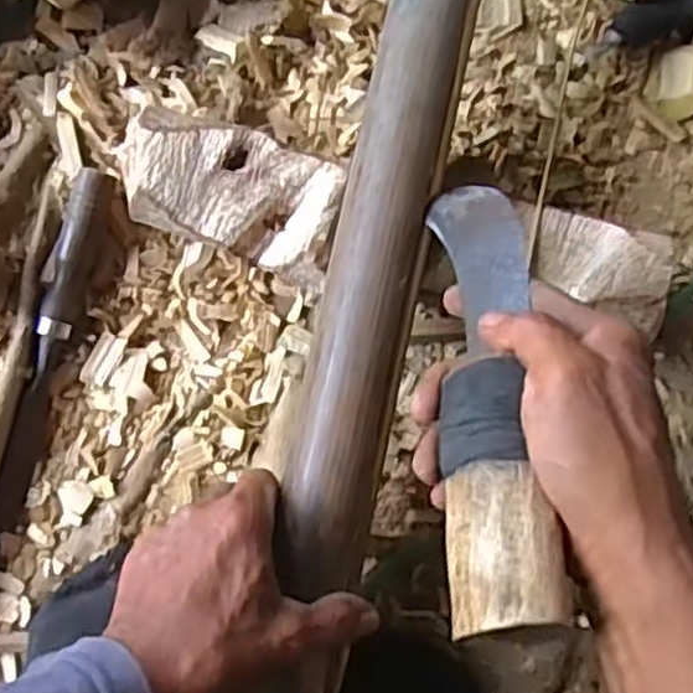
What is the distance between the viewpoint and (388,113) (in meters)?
0.463

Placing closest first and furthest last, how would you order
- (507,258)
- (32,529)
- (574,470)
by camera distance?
1. (574,470)
2. (507,258)
3. (32,529)

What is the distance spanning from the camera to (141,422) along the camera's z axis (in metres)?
0.533

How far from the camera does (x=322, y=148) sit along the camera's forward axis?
558mm

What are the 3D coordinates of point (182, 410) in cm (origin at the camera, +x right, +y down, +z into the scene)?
(-10.3, 3.9, 53.5)

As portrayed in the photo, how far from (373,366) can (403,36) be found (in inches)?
7.31

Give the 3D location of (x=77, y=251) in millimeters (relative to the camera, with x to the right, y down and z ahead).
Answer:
(-169, -60, 519)

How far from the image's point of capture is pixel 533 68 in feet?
1.873

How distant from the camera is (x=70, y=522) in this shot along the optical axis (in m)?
0.524

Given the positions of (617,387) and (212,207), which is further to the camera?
(212,207)

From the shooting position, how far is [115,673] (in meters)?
0.371

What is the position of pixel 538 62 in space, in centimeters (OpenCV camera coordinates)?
(13.2, -19.6, 57.3)

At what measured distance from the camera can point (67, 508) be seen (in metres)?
0.525

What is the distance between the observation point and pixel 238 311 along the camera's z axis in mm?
542

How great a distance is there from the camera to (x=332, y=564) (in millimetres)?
456

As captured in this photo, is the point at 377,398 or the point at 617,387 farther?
the point at 377,398

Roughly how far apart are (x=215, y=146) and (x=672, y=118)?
306 millimetres

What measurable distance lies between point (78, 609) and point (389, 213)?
29.4 centimetres

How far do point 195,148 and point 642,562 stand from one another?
32.7cm

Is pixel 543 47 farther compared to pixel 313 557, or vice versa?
pixel 543 47

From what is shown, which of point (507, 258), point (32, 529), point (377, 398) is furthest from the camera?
point (32, 529)

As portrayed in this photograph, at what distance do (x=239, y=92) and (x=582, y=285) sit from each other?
0.252 meters

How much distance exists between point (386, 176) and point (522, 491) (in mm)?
197
